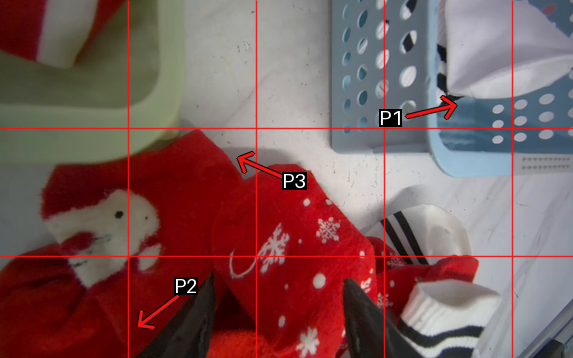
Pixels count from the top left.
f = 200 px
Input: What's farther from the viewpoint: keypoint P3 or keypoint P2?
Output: keypoint P3
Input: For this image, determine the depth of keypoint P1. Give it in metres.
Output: 0.22
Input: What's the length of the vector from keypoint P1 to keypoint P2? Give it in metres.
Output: 0.31
